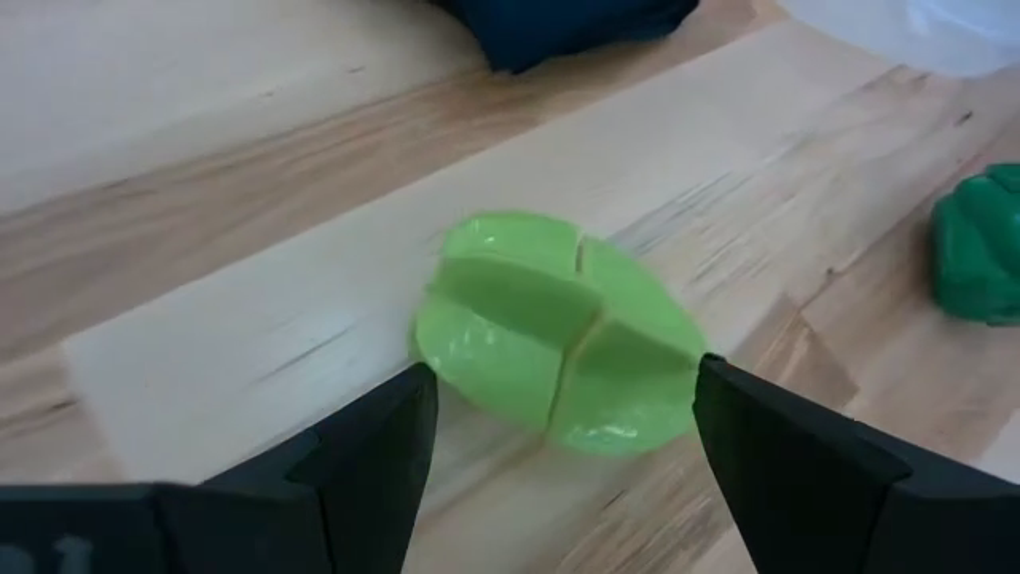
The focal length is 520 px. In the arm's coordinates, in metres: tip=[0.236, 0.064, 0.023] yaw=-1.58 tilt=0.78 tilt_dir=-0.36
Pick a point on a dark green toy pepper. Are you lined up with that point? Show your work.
Dark green toy pepper: pixel (976, 217)
Spot straight below the gripper: (545, 391)
Gap right in the picture ≈ 0.156 m
Gap up in the picture ≈ 0.066 m
Picture right, in the arm's axes = (cos(yaw), sin(yaw)) = (cos(-1.58), sin(-1.58)) = (-0.009, -1.000)
Picture up, in the arm's axes = (-sin(yaw), cos(yaw)) = (1.000, -0.009)
Move = gap right * picture right + gap up * picture up = 0.156 * (-0.009, -1.000) + 0.066 * (1.000, -0.009) = (0.065, -0.157) m
Goal = tip + move = (0.236, 0.064) + (0.065, -0.157) = (0.301, -0.093) m
Distance to move = sqrt(0.065^2 + (-0.157)^2) = 0.170 m
Lined up (within 0.02 m)? 0.170 >= 0.02, so no
